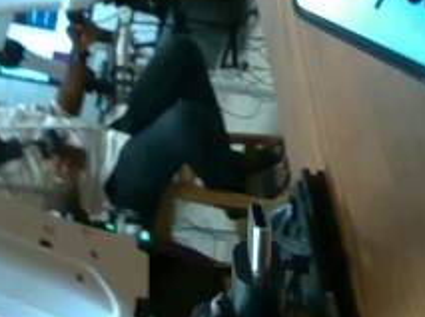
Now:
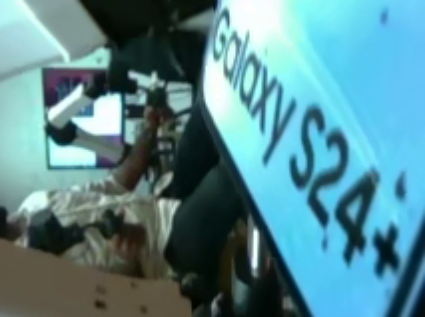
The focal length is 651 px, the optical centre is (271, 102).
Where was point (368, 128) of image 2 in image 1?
moved
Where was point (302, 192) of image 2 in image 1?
moved
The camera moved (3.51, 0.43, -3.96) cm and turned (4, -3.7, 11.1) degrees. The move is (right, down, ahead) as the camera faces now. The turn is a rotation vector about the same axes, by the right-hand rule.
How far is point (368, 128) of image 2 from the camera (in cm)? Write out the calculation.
Same point in image 1: it moved, so can't triangulate
Estimated depth ≈ 5.5 cm
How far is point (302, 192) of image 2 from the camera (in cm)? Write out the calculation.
Same point in image 1: it moved, so can't triangulate
Estimated depth ≈ 6.5 cm
